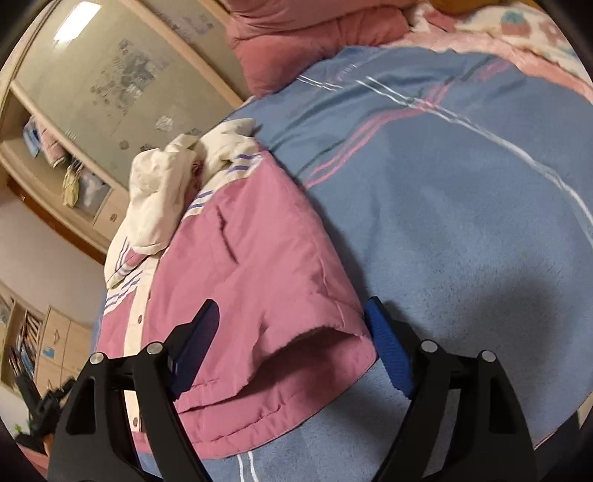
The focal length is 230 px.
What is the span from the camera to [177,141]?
393 millimetres

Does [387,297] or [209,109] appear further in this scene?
[209,109]

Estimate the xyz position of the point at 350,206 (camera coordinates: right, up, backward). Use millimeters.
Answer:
(49, 30, -187)

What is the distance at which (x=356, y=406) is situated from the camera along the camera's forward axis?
104 millimetres

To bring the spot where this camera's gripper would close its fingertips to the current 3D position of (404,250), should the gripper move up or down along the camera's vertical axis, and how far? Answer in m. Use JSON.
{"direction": "up", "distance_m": 0.031}

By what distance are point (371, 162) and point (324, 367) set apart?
17.7 centimetres

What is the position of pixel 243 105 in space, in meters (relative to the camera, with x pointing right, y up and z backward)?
(-0.192, 0.527, -0.756)

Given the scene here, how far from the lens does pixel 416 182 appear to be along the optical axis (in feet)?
0.514

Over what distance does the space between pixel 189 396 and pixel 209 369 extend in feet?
0.153

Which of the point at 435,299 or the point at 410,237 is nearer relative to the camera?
the point at 435,299

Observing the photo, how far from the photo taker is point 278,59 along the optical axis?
50.7 cm

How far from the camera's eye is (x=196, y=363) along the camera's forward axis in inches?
3.12

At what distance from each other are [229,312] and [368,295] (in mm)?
109

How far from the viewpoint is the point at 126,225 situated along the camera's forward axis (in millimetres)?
426

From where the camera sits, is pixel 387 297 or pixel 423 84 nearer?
pixel 387 297

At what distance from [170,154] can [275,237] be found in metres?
0.277

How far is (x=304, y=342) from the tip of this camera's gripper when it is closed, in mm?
35

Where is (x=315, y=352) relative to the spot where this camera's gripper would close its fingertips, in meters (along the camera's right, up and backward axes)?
(0.013, -0.036, -0.007)

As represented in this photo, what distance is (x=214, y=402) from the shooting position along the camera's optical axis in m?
0.145

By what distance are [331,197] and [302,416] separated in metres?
0.182

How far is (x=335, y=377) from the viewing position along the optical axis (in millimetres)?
121

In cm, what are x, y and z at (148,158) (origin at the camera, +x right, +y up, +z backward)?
(-27.1, 15.6, -34.4)

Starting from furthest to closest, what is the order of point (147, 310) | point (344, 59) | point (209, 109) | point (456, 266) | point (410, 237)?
point (209, 109), point (344, 59), point (147, 310), point (410, 237), point (456, 266)

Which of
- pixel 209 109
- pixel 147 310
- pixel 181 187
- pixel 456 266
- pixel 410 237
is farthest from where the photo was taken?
pixel 209 109

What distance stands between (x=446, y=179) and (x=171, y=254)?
0.351 metres

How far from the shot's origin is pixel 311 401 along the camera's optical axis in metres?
0.119

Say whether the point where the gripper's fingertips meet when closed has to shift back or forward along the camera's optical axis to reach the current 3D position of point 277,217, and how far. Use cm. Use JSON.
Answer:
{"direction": "forward", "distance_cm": 6.3}
